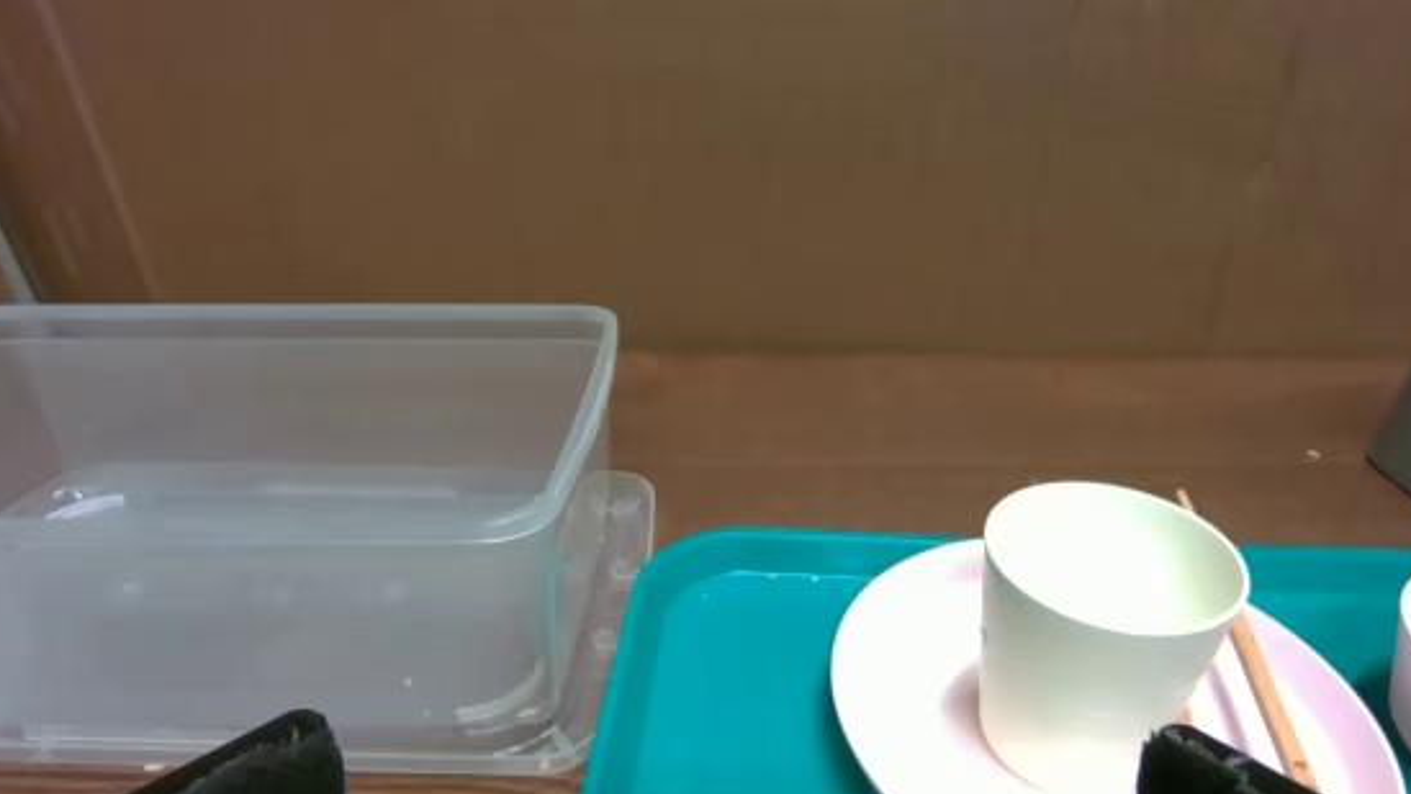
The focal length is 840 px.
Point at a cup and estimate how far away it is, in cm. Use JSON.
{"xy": [1106, 628], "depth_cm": 22.6}
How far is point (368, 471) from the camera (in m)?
0.44
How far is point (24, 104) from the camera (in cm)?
54.6
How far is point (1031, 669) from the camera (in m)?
0.25
